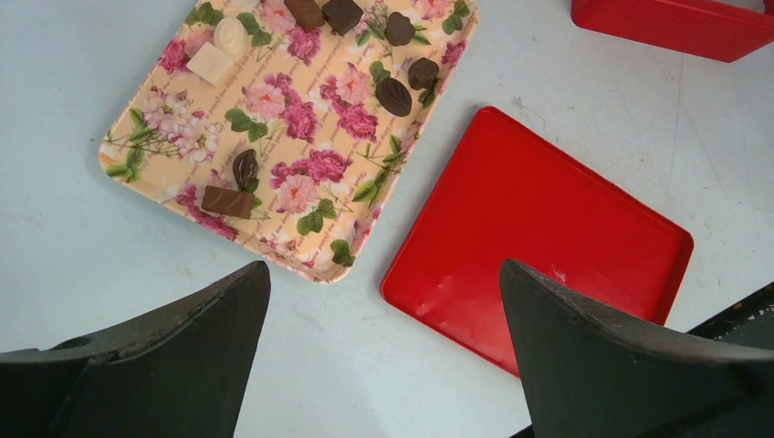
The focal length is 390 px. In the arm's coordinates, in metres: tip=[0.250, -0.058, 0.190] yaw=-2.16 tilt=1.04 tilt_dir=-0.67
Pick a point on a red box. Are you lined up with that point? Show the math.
Red box: pixel (710, 29)
Going straight down, the gripper lands at: (356, 273)
Gap right in the image ~ 0.336 m
Gap up in the image ~ 0.232 m
Image right, in the arm's axes = (cos(yaw), sin(yaw)) = (cos(-2.16), sin(-2.16)) = (-0.556, -0.831)
Image up, in the arm's axes = (-sin(yaw), cos(yaw)) = (0.831, -0.556)
Move = gap right * image right + gap up * image up = 0.336 * (-0.556, -0.831) + 0.232 * (0.831, -0.556) = (0.006, -0.408) m
New position = tip + move = (0.250, -0.058) + (0.006, -0.408) = (0.256, -0.466) m
Distance to move = sqrt(0.006**2 + (-0.408)**2) = 0.408 m
Lined up (within 0.02 m)? 0.408 >= 0.02, so no
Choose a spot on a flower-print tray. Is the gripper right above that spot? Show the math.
Flower-print tray: pixel (294, 109)
Going straight down, the gripper lands at: (356, 273)
Gap right in the image ~ -0.055 m
Gap up in the image ~ 0.139 m
Image right, in the arm's axes = (cos(yaw), sin(yaw)) = (cos(-2.16), sin(-2.16)) = (-0.556, -0.831)
Image up, in the arm's axes = (-sin(yaw), cos(yaw)) = (0.831, -0.556)
Move = gap right * image right + gap up * image up = -0.055 * (-0.556, -0.831) + 0.139 * (0.831, -0.556) = (0.146, -0.032) m
New position = tip + move = (0.250, -0.058) + (0.146, -0.032) = (0.396, -0.090) m
Distance to move = sqrt(0.146**2 + (-0.032)**2) = 0.149 m
Lined up (within 0.02 m)? 0.149 >= 0.02, so no
